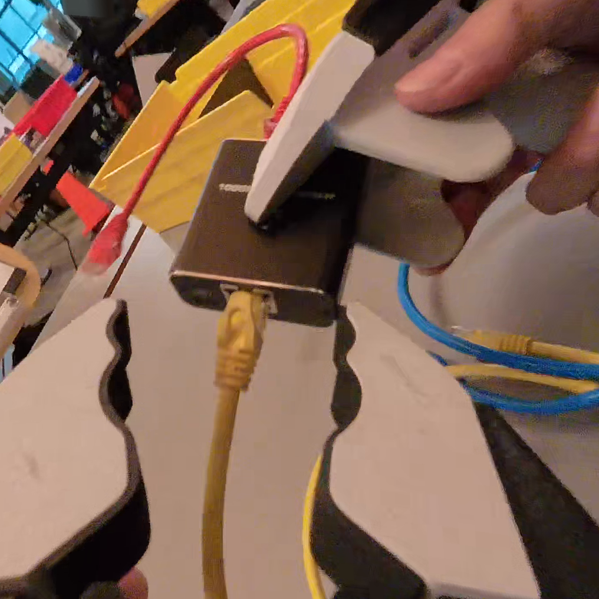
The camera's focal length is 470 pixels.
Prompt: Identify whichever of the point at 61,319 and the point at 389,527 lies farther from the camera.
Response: point at 61,319

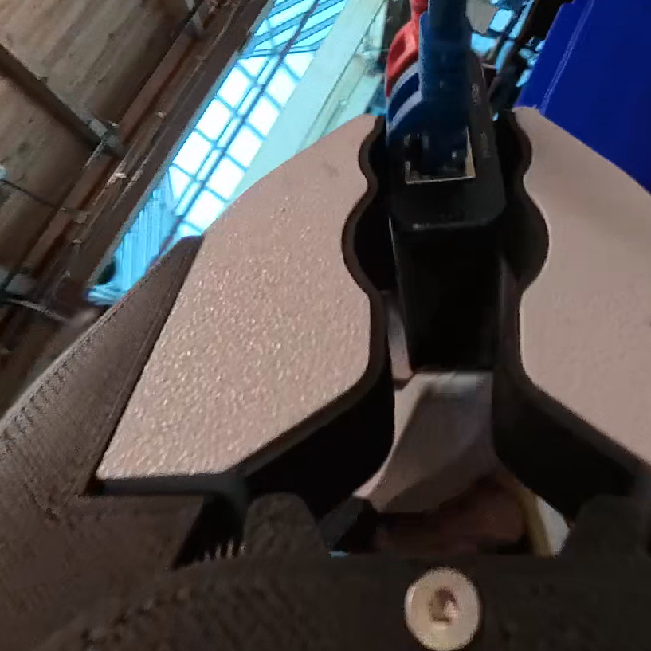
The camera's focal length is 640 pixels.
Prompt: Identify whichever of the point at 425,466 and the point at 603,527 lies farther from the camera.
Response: point at 425,466

